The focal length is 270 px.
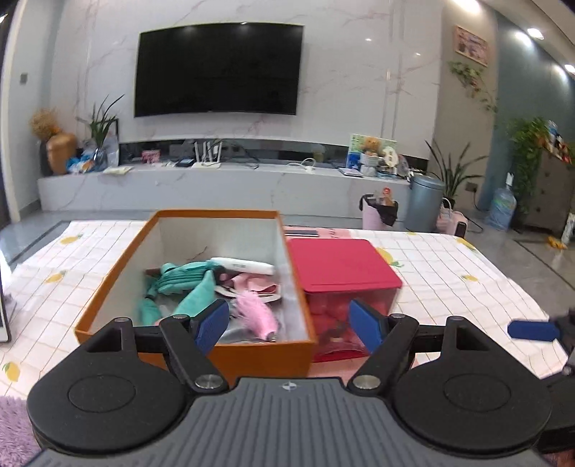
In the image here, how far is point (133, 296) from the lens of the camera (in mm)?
318

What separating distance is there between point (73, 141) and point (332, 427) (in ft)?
8.396

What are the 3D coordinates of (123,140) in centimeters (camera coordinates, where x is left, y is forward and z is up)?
(134.6, 177.5, 80.5)

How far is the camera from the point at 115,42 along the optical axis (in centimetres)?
137.0

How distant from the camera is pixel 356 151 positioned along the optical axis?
1.929 m

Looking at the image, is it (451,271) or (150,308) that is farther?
(451,271)

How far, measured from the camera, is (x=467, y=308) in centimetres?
41.5

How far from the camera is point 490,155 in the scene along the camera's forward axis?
2.002 m

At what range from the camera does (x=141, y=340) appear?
0.273ft

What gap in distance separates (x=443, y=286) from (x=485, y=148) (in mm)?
2381

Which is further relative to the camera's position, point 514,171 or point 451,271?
point 514,171

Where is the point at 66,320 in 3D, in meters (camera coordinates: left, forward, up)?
(0.351, 0.300, -0.127)

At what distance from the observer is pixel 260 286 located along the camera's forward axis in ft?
1.339

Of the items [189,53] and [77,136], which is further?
[77,136]

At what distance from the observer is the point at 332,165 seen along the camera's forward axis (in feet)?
6.576

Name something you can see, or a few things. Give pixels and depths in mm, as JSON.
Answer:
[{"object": "pink tassel", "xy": [257, 312], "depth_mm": 331}, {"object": "orange box", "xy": [119, 284], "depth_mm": 280}]

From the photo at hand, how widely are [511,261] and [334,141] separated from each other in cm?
167.3

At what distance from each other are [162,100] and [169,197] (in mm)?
718
